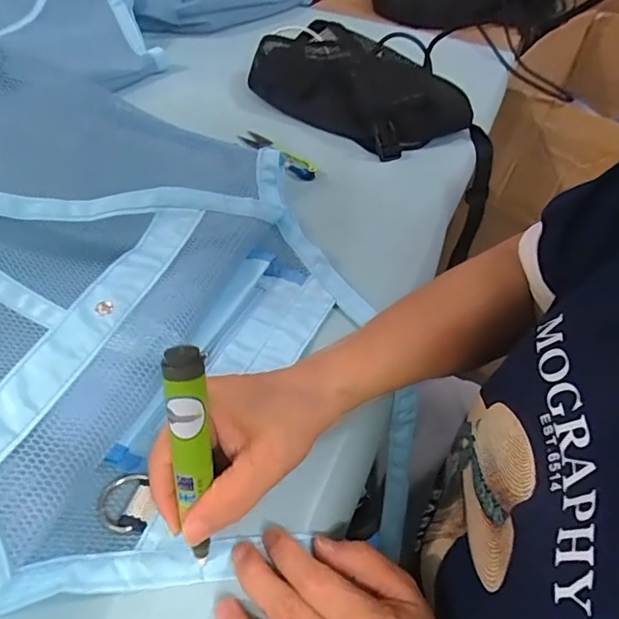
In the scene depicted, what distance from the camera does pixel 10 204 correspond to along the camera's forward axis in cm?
36.7

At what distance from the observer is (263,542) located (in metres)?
0.28

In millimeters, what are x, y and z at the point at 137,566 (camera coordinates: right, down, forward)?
(-89, 133, 265)

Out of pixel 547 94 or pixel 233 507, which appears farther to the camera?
pixel 547 94

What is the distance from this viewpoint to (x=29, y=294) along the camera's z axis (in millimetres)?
371

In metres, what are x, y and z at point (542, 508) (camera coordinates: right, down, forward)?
(0.107, 0.092, 0.236)

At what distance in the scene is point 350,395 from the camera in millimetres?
293

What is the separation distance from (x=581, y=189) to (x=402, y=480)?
10.23 inches

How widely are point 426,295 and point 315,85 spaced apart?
0.38 m

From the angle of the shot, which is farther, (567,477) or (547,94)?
(547,94)

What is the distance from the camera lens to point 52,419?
278 millimetres

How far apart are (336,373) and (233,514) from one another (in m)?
0.09

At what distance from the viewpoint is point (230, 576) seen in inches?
10.52

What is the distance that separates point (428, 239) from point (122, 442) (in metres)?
0.34

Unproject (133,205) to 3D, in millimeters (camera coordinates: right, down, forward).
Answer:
(-132, -78, 384)

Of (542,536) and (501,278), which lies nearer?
(542,536)

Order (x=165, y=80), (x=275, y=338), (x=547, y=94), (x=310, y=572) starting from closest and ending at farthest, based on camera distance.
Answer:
1. (x=310, y=572)
2. (x=275, y=338)
3. (x=165, y=80)
4. (x=547, y=94)

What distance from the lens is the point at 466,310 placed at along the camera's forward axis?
13.20 inches

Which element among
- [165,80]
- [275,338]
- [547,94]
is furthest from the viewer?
[547,94]

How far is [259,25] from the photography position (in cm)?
84.0

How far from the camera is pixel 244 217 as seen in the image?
0.42 m

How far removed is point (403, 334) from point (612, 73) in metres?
1.23
